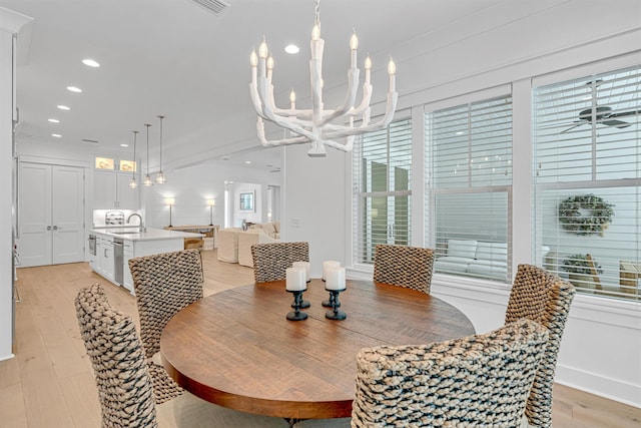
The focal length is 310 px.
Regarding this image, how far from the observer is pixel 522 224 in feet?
7.76

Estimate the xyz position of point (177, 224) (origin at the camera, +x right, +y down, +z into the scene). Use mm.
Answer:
(-4510, 316, 9945)

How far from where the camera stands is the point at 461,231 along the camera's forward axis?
2.77 metres

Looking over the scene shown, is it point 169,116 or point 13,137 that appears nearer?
point 13,137

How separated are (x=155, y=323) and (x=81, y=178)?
7.74m

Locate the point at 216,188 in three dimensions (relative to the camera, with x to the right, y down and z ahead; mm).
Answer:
(-3592, -868, 10906)

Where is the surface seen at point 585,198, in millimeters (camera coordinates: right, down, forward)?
(1836, -104, 2182)

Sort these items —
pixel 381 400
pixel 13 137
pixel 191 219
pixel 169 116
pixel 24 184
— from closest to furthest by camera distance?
1. pixel 381 400
2. pixel 13 137
3. pixel 169 116
4. pixel 24 184
5. pixel 191 219

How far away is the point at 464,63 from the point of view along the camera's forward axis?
2.62 m

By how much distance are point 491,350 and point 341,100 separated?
3.37 meters

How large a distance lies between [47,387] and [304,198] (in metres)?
2.87

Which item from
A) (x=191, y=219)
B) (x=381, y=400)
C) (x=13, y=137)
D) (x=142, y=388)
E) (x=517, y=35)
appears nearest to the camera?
(x=381, y=400)

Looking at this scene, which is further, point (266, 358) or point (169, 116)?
point (169, 116)

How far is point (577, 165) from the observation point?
7.22 ft

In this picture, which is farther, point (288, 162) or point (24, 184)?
point (24, 184)

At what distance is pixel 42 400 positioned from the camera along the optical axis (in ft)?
6.87

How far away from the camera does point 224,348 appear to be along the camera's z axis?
3.69 feet

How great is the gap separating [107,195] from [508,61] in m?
8.70

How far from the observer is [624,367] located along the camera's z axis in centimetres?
201

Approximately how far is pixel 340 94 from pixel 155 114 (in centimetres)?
329

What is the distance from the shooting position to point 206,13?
2.50 meters

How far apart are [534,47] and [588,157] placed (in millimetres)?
874

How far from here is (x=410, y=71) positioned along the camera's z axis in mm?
2971
